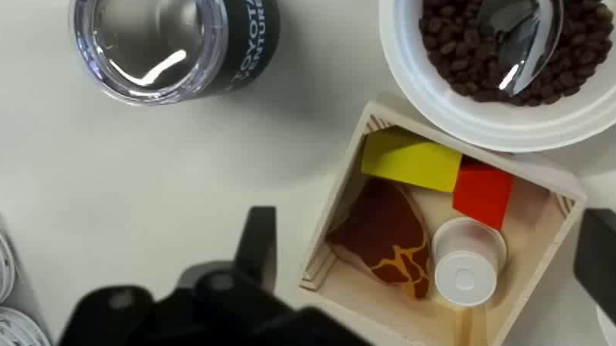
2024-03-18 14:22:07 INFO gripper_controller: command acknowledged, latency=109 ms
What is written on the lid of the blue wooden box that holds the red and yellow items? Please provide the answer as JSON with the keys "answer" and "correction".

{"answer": null, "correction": "The wooden box is a light natural wood colour rather than blue, and it is open with no lid visible."}

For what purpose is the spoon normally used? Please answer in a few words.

Scooping or stirring food

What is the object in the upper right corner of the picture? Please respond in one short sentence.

It is a white bowl containing small brown beans.

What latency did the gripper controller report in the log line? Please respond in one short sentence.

The gripper controller reported a latency of 109 ms.

From the camera, how far is pixel <566, 277>? Use a full sentence.

The estimated depth of pixel <566, 277> from the camera is 388 millimetres.

